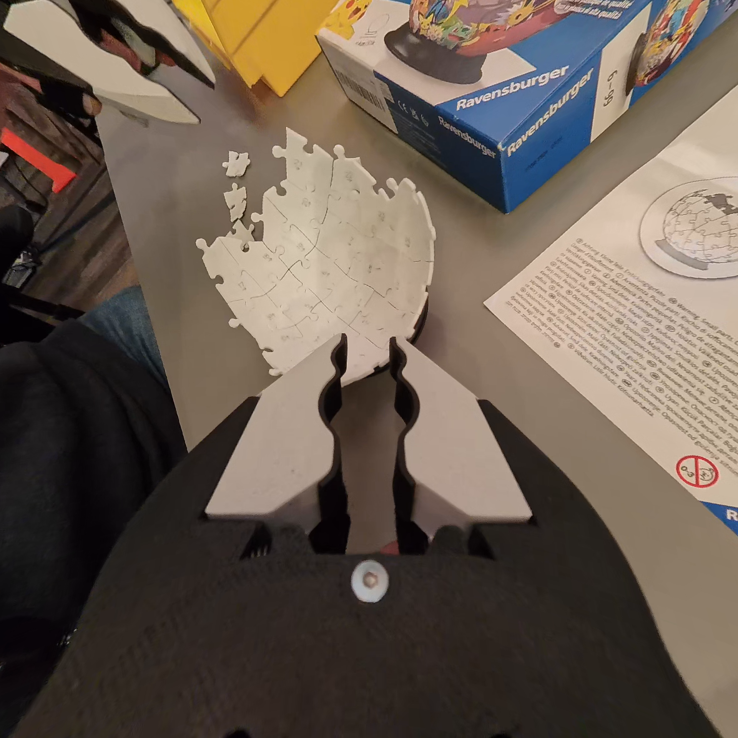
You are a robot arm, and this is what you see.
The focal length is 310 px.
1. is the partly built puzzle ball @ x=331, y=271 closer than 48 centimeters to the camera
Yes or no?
yes
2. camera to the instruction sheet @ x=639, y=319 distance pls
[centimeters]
14.0 centimeters
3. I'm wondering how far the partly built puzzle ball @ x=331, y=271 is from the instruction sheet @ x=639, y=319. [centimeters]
15.9 centimeters
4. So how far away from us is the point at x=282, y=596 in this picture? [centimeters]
4.8 centimeters
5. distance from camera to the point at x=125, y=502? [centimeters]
22.8 centimeters
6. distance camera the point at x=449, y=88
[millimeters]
156 millimeters
